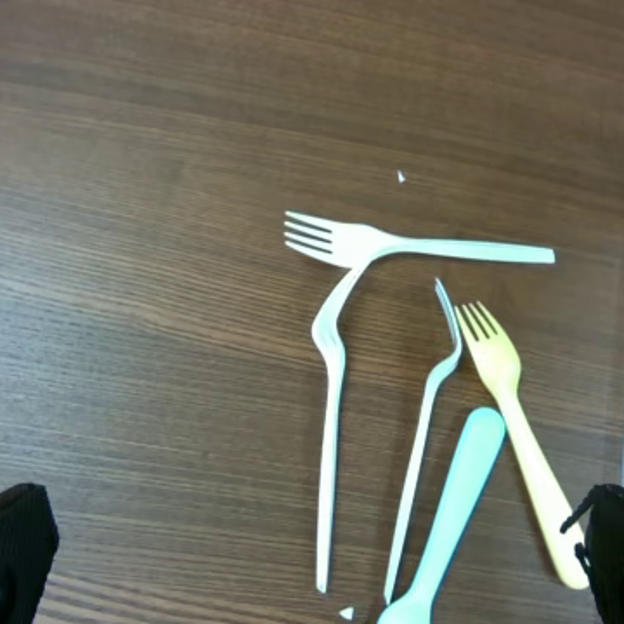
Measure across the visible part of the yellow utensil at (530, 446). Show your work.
Actual size ~ 15.9 cm
Edges: (475, 306), (585, 586)
Size in the image = sqrt((585 - 475)**2 + (586 - 306)**2) = 301 px
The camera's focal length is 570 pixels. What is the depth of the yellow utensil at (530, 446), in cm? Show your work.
Depth = focal length * actual size / size in the image = 570 * 15.9 / 301 = 30.1 cm
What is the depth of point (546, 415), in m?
0.315
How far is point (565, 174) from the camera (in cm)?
36.0
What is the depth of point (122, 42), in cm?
34.2
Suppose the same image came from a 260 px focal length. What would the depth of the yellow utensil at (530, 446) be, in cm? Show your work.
Depth = focal length * actual size / size in the image = 260 * 15.9 / 301 = 13.7 cm
